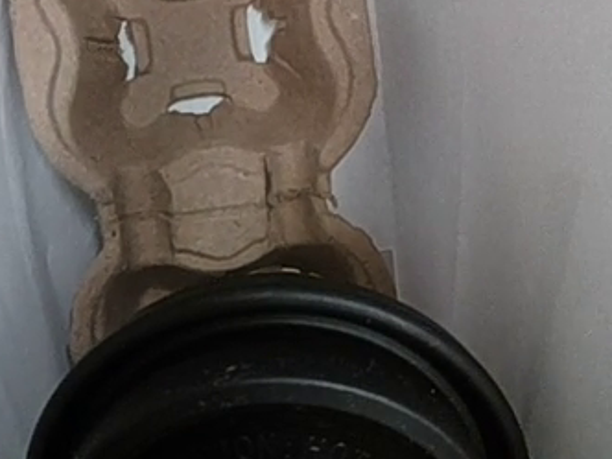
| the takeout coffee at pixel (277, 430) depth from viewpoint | 7.4 cm. |
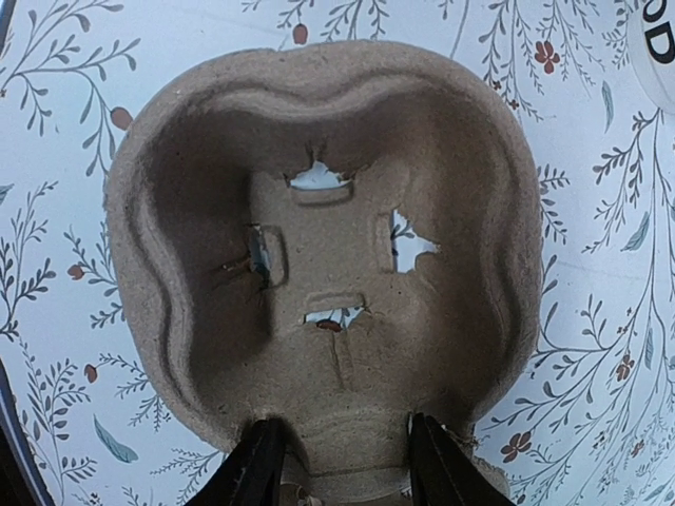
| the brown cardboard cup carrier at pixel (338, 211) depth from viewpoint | 11.7 cm. |
